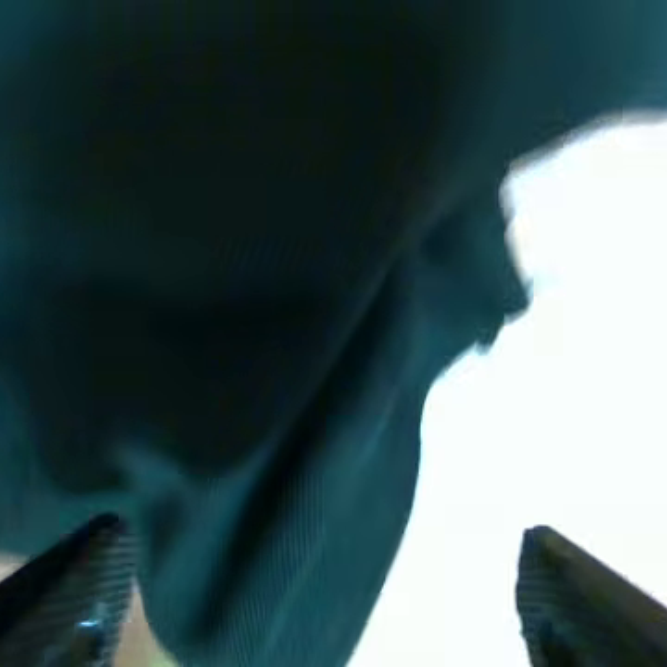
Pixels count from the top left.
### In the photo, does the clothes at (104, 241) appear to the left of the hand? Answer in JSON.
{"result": true}

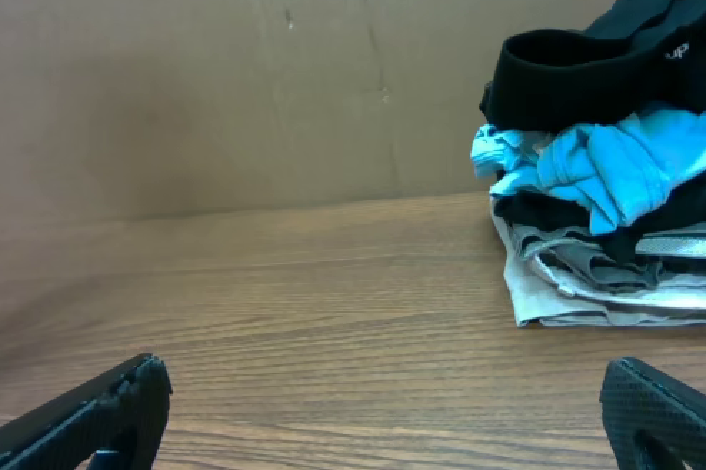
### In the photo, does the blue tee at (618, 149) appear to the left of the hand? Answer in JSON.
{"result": false}

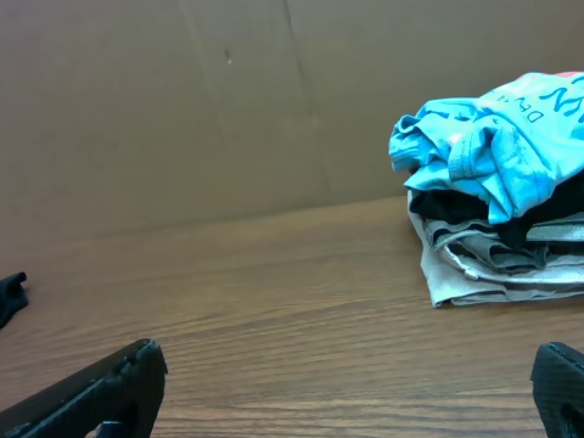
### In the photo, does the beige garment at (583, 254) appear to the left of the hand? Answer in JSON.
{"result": false}

